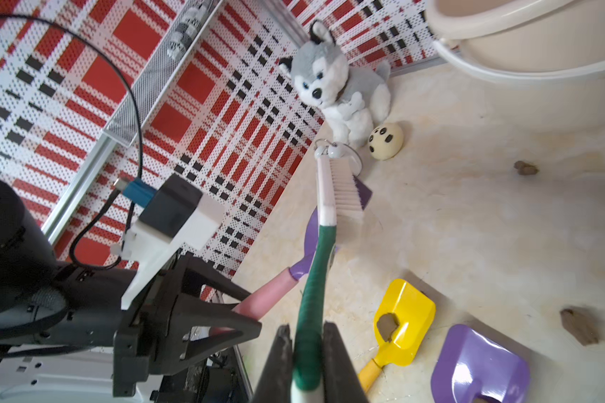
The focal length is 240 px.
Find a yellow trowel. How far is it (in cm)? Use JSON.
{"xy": [405, 313], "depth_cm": 29.9}
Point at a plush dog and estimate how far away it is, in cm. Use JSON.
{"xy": [337, 87], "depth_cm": 45.7}
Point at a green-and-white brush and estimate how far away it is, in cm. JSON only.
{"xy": [337, 190], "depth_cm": 17.8}
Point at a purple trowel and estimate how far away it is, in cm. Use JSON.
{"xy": [478, 370], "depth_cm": 22.9}
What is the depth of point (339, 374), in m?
0.07
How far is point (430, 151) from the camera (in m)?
0.40
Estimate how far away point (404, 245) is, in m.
0.36
